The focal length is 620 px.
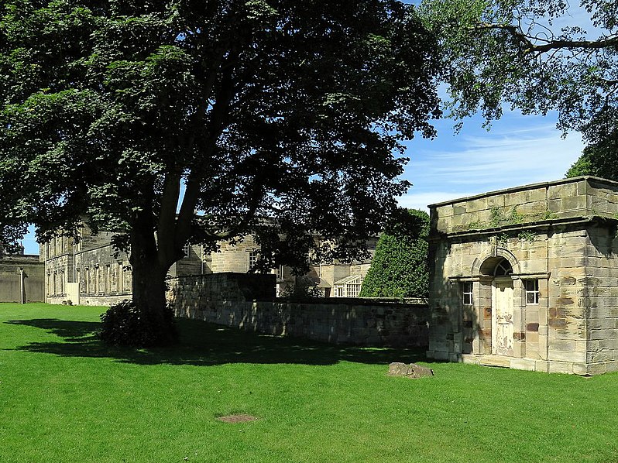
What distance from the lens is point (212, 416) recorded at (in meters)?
10.1

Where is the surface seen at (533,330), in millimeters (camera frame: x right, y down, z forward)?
(5313, 2332, 14547)

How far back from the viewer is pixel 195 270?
44625 mm

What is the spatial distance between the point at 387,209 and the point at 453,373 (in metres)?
6.85

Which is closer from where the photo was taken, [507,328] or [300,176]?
[507,328]

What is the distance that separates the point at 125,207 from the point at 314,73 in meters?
5.64

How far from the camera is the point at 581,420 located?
9.81 meters

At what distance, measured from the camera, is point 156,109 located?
13.6 metres

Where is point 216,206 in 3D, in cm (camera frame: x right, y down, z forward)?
(-326, -89, 2167)

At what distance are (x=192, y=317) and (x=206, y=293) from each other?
1.99m

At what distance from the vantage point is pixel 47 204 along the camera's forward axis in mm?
14992

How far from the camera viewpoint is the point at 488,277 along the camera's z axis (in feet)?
52.4

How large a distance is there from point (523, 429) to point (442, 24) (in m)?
16.2

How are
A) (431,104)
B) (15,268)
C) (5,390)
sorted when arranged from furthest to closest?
(15,268)
(431,104)
(5,390)

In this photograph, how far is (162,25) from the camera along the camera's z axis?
44.8 feet

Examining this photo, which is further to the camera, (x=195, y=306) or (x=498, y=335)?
(x=195, y=306)

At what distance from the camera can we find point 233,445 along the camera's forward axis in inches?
330

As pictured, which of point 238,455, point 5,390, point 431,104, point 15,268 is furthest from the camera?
point 15,268

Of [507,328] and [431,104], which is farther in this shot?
[431,104]

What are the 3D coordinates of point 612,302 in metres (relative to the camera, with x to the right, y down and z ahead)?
(6.95, 1.62, 14.09)

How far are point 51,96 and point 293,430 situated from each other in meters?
9.13

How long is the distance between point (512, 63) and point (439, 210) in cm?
835

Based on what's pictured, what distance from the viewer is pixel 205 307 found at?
2991 centimetres
